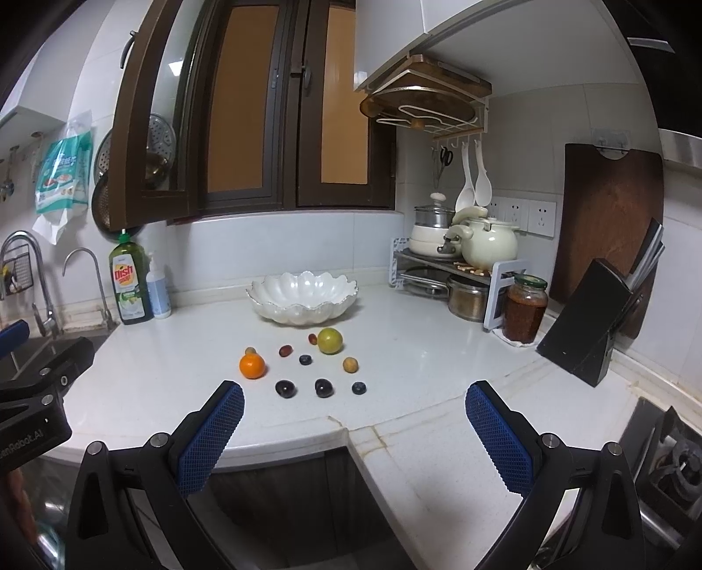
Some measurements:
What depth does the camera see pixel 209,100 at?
Depth: 63.3 centimetres.

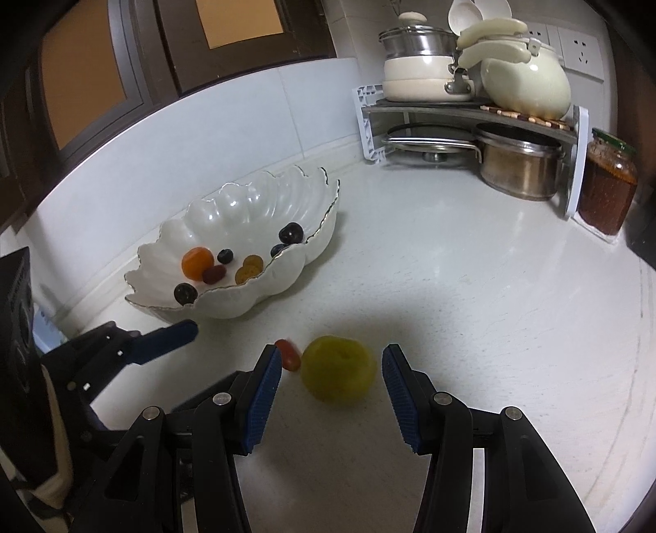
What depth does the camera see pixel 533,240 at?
Depth: 22.8 centimetres.

